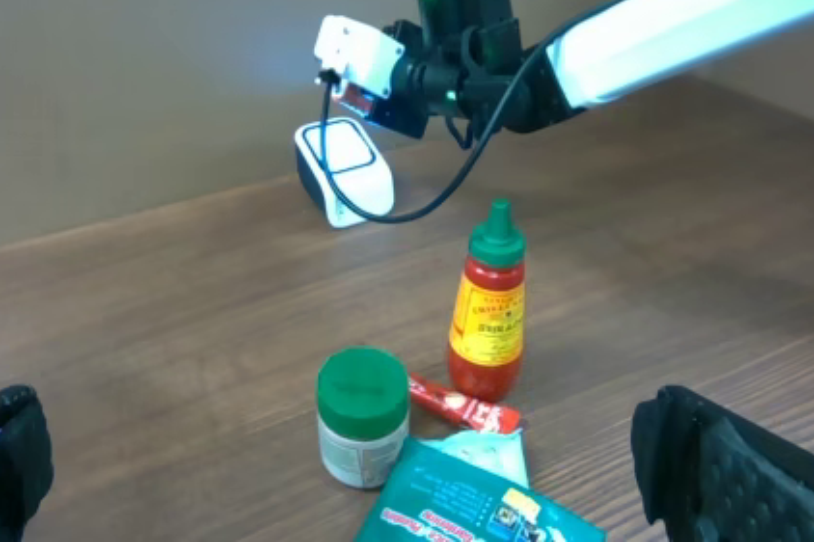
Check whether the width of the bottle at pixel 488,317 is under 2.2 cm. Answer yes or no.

no

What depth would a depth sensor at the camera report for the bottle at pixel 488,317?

47.1 cm

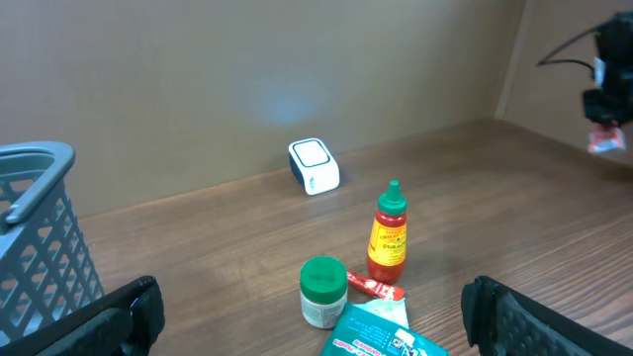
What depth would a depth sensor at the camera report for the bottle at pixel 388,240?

47.1 cm

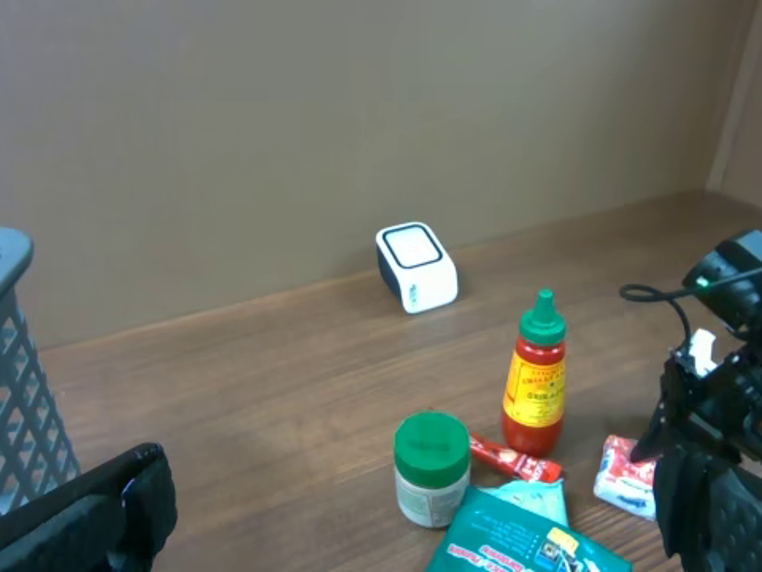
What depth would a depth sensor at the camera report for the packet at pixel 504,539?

39.4 cm

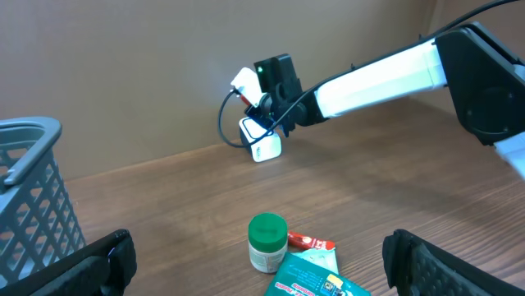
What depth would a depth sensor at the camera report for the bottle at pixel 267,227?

43.5 cm

